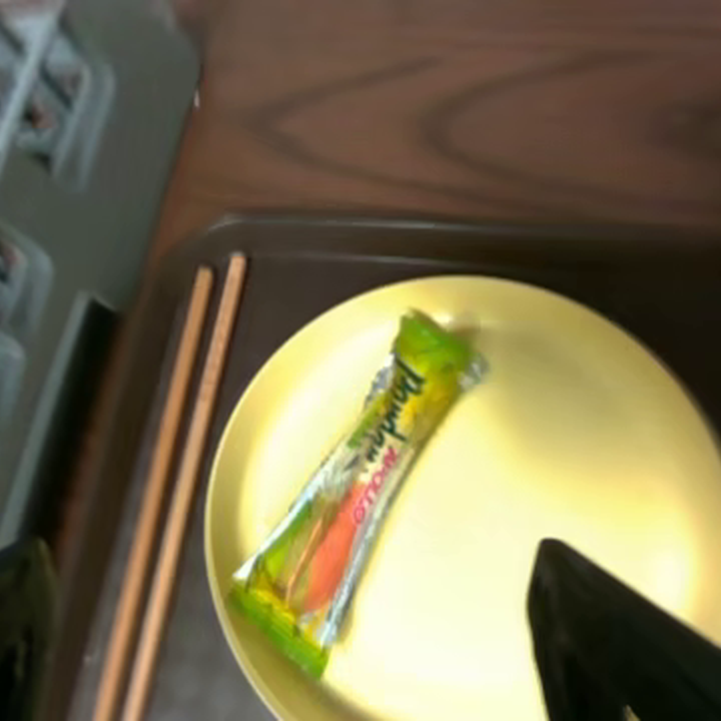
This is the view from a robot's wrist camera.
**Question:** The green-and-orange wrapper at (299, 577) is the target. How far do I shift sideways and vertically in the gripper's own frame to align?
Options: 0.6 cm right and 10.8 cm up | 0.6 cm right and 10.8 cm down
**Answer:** 0.6 cm right and 10.8 cm down

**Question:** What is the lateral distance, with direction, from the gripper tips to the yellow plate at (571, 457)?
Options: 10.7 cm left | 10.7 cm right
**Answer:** 10.7 cm right

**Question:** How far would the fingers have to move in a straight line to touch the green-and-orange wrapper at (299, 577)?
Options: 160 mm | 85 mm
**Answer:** 160 mm

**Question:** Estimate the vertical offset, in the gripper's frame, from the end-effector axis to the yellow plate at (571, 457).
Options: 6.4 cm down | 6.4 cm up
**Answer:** 6.4 cm down

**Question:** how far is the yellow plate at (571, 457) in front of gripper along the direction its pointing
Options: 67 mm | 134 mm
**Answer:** 134 mm

